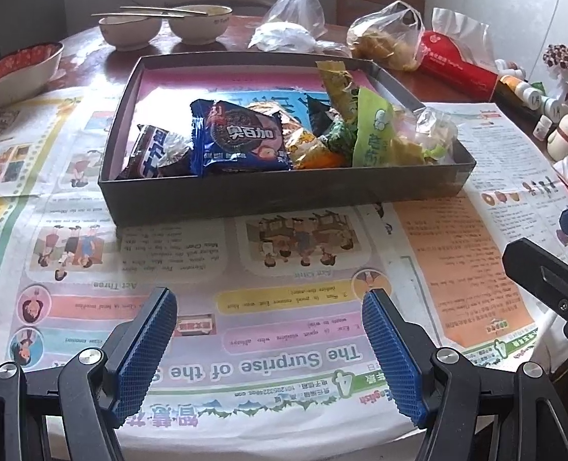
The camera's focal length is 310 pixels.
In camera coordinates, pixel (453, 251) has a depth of 22.4 cm.
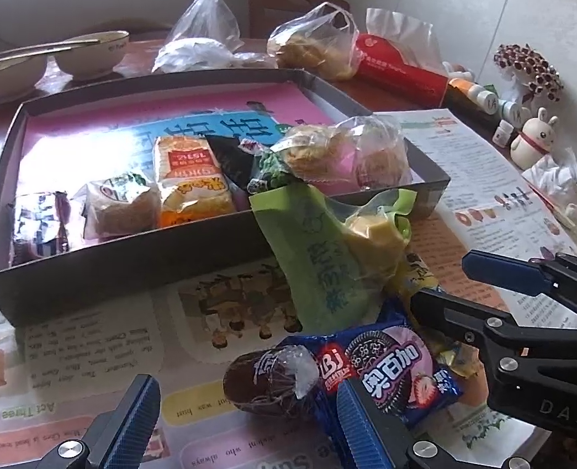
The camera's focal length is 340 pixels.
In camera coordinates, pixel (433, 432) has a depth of 13.5 cm.
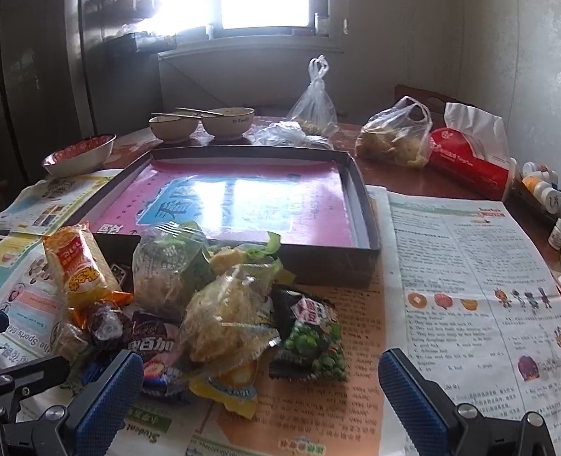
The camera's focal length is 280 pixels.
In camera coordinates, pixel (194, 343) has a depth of 13.1 cm.
